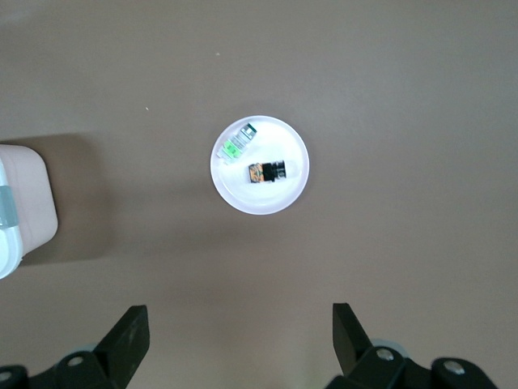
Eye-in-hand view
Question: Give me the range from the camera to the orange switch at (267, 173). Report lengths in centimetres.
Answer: 59.6 centimetres

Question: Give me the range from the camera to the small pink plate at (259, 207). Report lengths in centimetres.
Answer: 61.1 centimetres

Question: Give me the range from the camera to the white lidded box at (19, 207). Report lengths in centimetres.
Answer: 51.3 centimetres

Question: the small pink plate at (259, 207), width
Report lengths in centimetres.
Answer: 18.7 centimetres

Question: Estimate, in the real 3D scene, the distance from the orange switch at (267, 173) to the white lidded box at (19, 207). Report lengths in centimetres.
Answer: 42.4 centimetres

